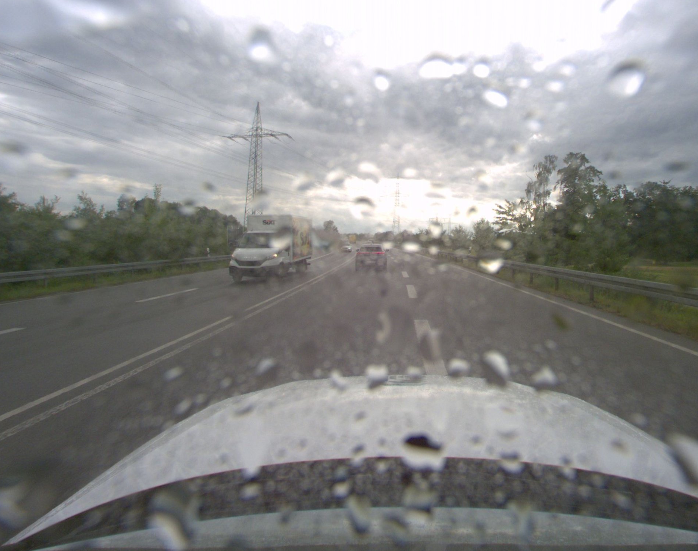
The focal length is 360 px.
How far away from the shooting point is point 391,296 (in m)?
10.2

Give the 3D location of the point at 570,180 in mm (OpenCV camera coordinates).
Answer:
(33130, -13832, 48342)

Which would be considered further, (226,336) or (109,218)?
(109,218)

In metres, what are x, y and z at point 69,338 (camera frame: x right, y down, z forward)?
(-4.52, 0.98, 6.63)

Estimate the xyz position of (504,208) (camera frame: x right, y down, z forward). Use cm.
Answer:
(1285, -542, 2765)

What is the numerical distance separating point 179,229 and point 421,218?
4806 cm

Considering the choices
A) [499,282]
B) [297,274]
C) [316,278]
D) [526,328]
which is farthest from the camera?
[297,274]

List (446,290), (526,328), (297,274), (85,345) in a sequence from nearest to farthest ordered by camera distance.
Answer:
(526,328) < (85,345) < (446,290) < (297,274)

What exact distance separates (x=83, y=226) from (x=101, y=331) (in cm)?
1990

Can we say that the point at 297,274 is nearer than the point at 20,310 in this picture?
No

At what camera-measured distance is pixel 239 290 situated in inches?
501

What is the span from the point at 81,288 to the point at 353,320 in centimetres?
1198

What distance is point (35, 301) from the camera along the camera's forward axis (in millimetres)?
11842

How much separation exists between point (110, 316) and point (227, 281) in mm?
7432

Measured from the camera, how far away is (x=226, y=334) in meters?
6.72

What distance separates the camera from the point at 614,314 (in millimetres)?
6627

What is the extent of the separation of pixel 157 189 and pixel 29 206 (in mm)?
7426

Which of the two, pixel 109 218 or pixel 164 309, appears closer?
pixel 164 309

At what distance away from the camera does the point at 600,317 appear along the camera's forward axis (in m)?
6.50

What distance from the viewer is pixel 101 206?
80.5ft

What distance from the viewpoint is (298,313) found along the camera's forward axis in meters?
8.14

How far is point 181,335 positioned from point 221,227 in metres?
27.0

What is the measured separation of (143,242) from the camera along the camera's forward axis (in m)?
25.0
